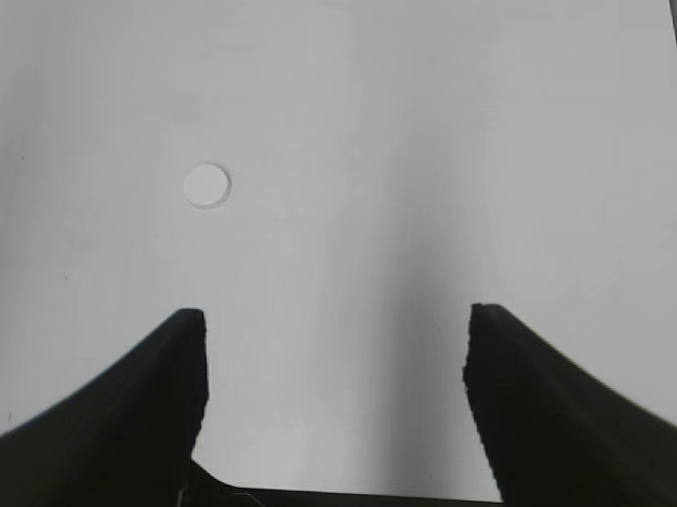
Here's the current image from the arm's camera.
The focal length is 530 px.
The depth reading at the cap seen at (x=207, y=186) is 47.2 centimeters.
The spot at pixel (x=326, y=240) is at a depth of 46.1 centimeters.
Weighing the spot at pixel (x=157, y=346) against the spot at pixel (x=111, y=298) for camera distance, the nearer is the spot at pixel (x=157, y=346).
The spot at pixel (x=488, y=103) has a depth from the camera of 49.1 centimeters.
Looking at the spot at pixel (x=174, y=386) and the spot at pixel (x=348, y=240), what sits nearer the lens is the spot at pixel (x=174, y=386).
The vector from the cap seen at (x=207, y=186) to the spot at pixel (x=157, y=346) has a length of 39.0 centimeters.
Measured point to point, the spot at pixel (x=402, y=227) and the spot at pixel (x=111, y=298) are 25.4 centimeters apart.
